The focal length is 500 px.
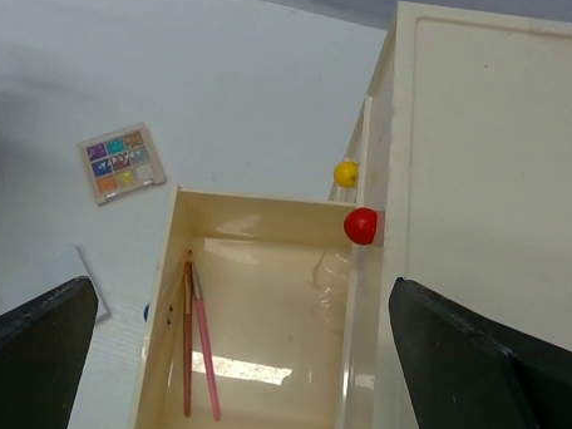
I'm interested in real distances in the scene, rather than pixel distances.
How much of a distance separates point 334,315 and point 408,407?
6.31 inches

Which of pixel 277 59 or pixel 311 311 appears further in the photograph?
pixel 277 59

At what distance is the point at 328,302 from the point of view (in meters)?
0.353

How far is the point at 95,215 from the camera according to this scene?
1.496 feet

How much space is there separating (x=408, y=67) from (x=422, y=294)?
0.520 feet

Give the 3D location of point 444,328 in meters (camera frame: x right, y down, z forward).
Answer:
(0.034, 0.025, 0.110)

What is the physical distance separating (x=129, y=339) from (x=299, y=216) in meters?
0.194

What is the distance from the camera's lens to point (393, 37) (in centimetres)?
27.1

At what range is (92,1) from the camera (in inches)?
22.35

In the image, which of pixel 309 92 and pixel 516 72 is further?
pixel 309 92

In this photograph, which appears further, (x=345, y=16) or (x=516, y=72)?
(x=345, y=16)

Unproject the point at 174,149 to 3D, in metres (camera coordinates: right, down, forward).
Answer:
(-0.112, -0.065, 0.492)

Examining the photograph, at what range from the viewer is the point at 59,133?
19.29 inches

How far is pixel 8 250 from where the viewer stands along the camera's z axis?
0.434 m

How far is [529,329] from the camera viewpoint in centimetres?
20.5

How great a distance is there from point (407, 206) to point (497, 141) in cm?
5.9

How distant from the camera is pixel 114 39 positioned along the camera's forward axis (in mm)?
546

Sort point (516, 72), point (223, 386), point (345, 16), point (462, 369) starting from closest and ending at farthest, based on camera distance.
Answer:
point (462, 369) → point (516, 72) → point (223, 386) → point (345, 16)

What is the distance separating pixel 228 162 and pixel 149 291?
15.0 cm

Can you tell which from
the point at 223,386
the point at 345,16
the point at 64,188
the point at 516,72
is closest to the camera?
the point at 516,72

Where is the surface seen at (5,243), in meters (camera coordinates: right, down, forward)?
(-0.261, 0.027, 0.436)

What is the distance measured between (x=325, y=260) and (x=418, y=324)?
23.8cm

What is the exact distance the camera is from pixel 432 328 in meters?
0.117
